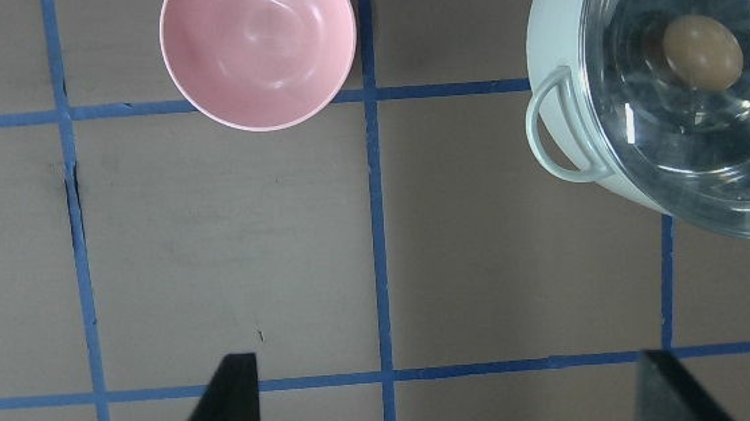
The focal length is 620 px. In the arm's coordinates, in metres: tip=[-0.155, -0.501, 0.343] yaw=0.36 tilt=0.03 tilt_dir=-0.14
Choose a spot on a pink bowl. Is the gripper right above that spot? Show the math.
Pink bowl: pixel (255, 20)
Where the gripper would land: (398, 164)
Error right in the image ≈ -0.108 m
Error up in the image ≈ 0.113 m
Image right, in the arm's axes = (cos(yaw), sin(yaw)) = (cos(0.36), sin(0.36)) = (0.936, 0.352)
Image up, in the arm's axes = (-sin(yaw), cos(yaw)) = (-0.352, 0.936)
Move = error right × image right + error up × image up = -0.108 × (0.936, 0.352) + 0.113 × (-0.352, 0.936) = (-0.141, 0.068) m
New position = tip + move = (-0.155, -0.501) + (-0.141, 0.068) = (-0.296, -0.433) m
Length of the move = √((-0.141)² + 0.068²) = 0.157 m
Lined up (within 0.02 m)? 0.157 ≥ 0.02, so no
